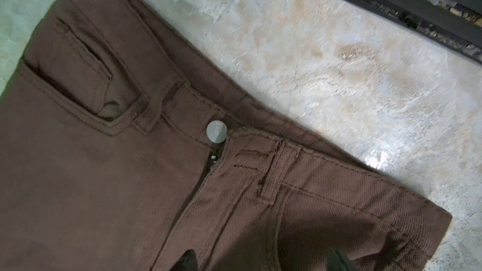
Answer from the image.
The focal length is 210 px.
If the image were mistakenly rotated 180 degrees, which side of centre would the fabric seen at (x=95, y=188) land on, left or right?
right
If you had to point to where the fabric seen at (x=95, y=188) isn't, would you point right or left of centre?
right
